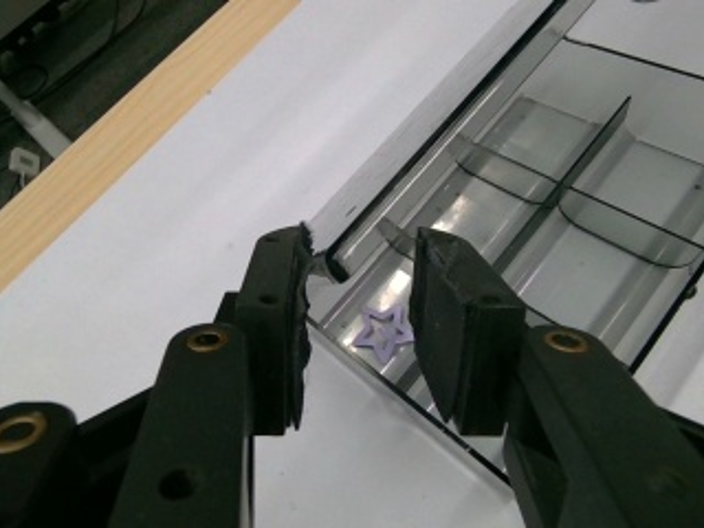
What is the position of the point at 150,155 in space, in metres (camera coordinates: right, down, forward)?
(-0.139, -0.075, 0.322)

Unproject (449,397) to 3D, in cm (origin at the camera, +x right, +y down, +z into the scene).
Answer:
(1.8, 2.4, 8.7)

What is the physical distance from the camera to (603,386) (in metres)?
0.07

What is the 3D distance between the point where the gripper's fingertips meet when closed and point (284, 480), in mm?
137

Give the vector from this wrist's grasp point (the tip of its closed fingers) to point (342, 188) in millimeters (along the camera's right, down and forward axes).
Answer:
(-10, -45, 159)

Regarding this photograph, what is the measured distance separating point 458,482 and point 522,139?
177mm

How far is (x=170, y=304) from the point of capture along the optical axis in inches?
10.31

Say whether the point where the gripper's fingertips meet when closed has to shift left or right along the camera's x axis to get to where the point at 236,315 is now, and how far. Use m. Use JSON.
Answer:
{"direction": "left", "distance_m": 0.023}

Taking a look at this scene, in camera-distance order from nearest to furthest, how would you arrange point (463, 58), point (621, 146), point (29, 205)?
point (621, 146), point (463, 58), point (29, 205)

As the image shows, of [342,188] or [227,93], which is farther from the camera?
[227,93]

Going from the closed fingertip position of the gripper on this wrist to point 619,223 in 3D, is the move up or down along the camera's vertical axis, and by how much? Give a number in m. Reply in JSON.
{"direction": "up", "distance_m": 0.020}

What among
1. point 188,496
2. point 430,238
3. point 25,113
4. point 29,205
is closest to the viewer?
point 188,496

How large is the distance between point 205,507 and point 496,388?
0.179ft

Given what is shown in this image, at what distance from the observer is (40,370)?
25.9 cm

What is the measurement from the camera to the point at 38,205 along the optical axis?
35.4 centimetres

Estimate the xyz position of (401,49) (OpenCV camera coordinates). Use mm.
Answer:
(32, -142, 317)

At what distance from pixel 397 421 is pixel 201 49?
35.1cm

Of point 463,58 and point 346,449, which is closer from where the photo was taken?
point 346,449

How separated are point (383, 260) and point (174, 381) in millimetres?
187

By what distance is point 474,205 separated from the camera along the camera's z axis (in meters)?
0.25

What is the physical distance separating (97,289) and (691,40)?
1.205 feet

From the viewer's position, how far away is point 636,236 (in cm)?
21.2

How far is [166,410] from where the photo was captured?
2.32 inches

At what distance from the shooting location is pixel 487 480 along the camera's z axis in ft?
0.63

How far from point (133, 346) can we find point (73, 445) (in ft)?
0.71

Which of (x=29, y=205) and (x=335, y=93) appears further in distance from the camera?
(x=29, y=205)

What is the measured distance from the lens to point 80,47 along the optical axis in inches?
64.06
